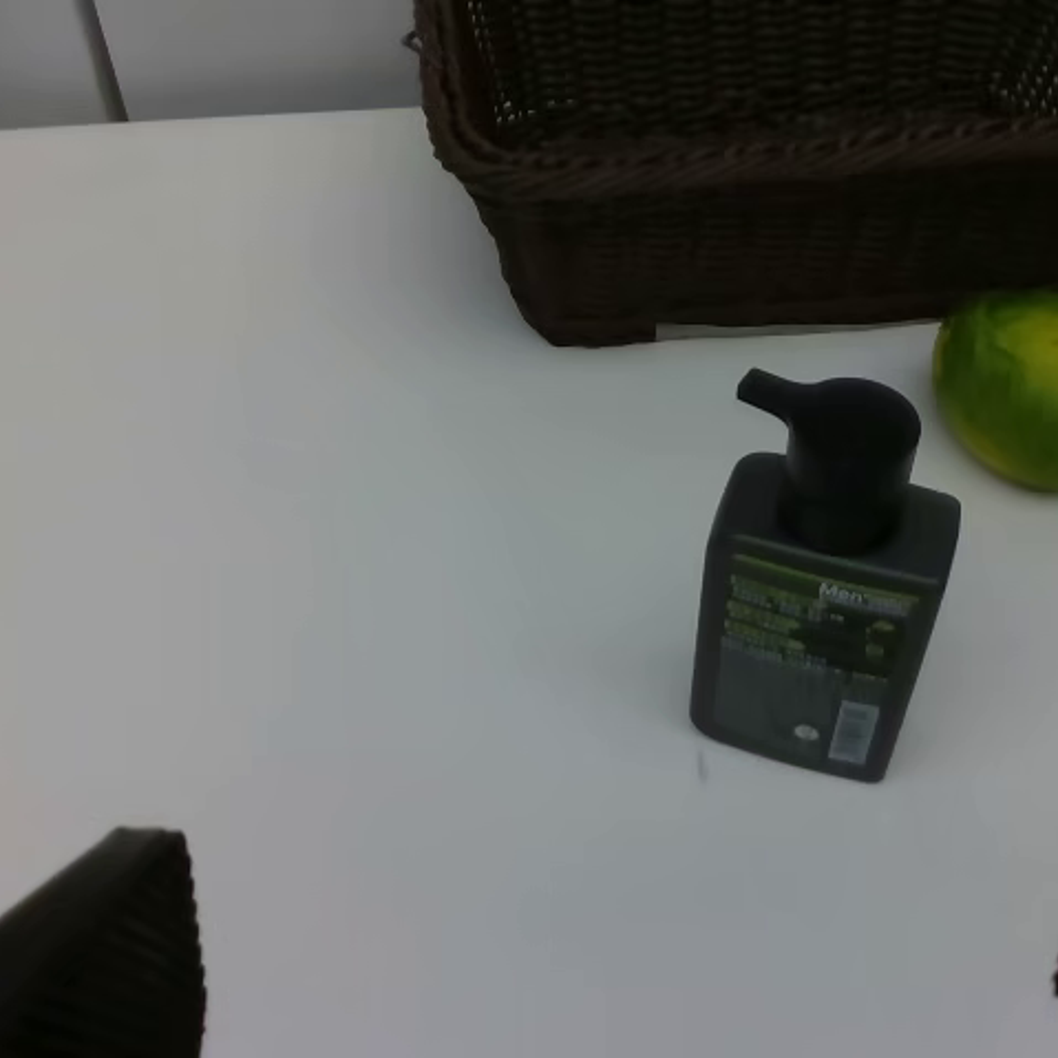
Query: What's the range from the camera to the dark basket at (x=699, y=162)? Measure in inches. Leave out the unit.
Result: 18.0
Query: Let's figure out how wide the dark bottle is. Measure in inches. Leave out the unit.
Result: 2.4
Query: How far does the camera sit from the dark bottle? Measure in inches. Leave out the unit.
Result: 13.6
